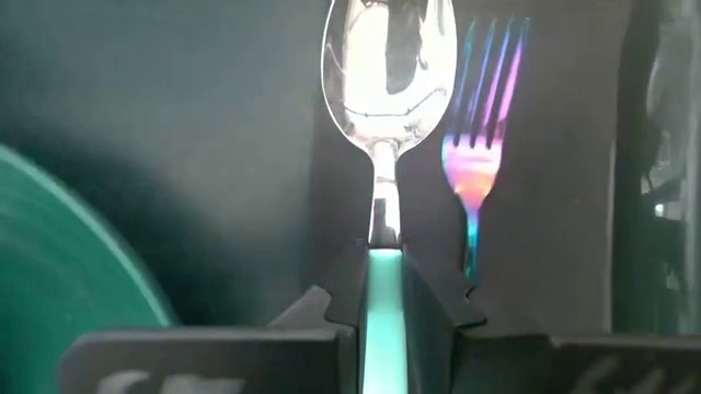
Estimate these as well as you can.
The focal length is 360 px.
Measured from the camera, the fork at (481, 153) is 15 centimeters away.
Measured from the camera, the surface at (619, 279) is 14 centimeters away.
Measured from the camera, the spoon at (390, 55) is 11 centimeters away.
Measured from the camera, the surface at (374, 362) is 10 centimeters away.
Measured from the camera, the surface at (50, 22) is 14 centimeters away.
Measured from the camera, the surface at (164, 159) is 14 centimeters away.
